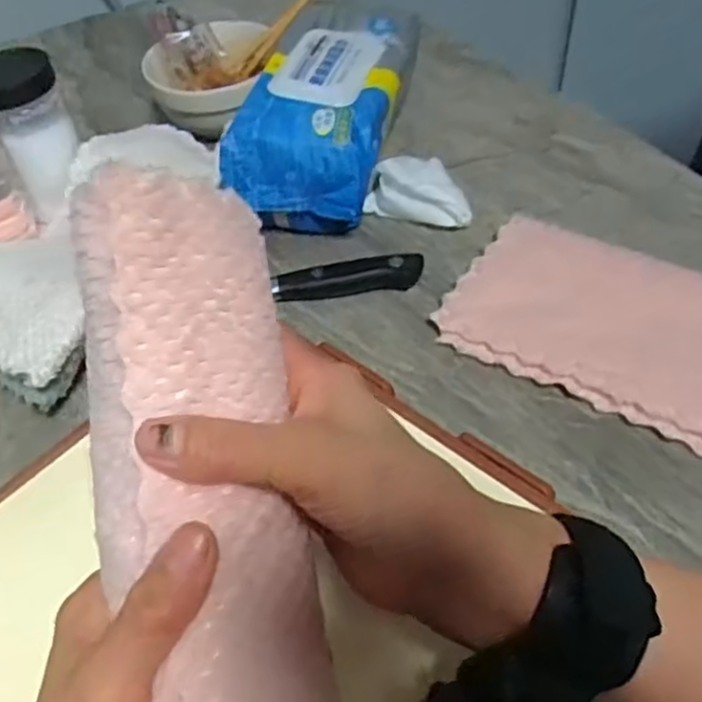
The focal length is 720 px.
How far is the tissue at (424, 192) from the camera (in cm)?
51.1
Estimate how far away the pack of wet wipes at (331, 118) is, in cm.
52.6
